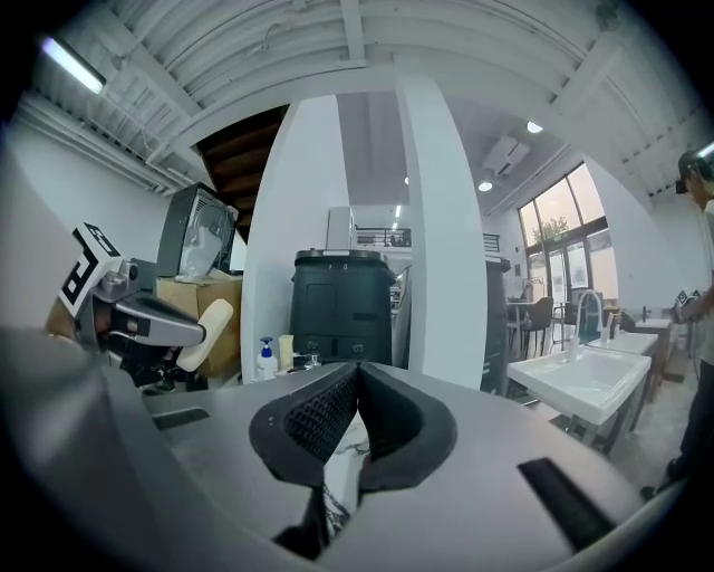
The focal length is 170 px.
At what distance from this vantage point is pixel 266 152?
152.4cm

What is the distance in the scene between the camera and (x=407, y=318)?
1.070 metres

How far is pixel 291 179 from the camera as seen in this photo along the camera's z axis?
1076 mm

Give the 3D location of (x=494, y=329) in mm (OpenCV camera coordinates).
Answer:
(777, 269, 791)

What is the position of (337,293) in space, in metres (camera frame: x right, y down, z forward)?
(-0.106, 0.058, 0.842)

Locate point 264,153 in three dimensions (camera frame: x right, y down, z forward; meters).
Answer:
(-1.082, -1.483, 1.526)

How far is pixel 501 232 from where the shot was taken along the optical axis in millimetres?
4685

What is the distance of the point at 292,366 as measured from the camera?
47.2cm

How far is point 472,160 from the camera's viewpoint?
154.53 inches

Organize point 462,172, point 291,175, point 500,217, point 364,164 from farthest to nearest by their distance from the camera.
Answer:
point 500,217 → point 364,164 → point 291,175 → point 462,172

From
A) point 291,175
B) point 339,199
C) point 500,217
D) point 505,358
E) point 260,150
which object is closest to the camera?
point 505,358

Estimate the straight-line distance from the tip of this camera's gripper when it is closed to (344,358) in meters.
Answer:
0.770

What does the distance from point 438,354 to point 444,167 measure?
0.664 meters

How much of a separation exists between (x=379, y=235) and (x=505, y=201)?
4.954 meters

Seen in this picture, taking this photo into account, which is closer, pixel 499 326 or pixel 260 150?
pixel 499 326

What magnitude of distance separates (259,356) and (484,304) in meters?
0.726

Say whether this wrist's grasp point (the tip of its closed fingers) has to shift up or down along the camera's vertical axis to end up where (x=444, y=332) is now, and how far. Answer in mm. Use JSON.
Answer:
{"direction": "down", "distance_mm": 103}

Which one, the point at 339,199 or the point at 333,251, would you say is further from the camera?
the point at 339,199

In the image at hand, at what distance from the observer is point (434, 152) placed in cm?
53.3

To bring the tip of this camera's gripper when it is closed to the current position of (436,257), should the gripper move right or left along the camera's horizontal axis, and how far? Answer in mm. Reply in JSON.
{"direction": "right", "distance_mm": 252}

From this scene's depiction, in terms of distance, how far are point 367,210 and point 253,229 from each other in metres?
5.637

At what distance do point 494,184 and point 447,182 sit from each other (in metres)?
6.855

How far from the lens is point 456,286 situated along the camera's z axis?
1.586 feet

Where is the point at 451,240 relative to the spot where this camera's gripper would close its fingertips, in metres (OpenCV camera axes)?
(0.307, -0.186, 0.391)

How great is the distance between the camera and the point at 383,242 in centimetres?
612.7

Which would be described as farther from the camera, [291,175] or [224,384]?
[291,175]

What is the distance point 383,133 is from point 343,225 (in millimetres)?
3089
